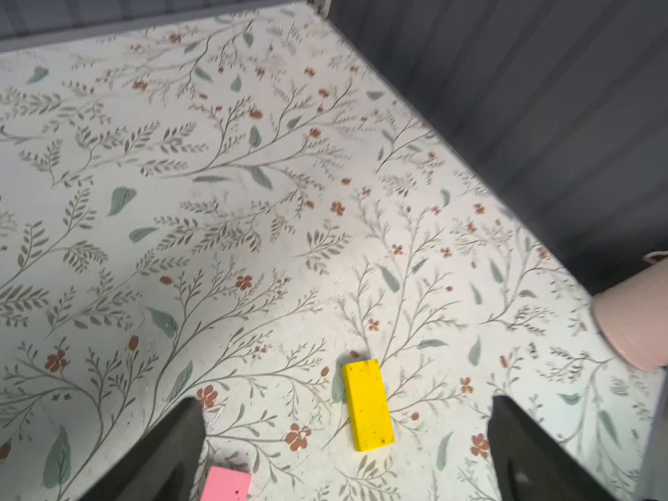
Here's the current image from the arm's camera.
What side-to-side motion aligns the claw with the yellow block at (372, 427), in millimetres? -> right by 23 millimetres
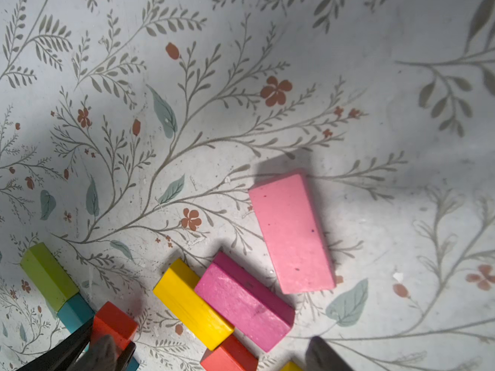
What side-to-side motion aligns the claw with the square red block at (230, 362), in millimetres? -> right by 11 millimetres
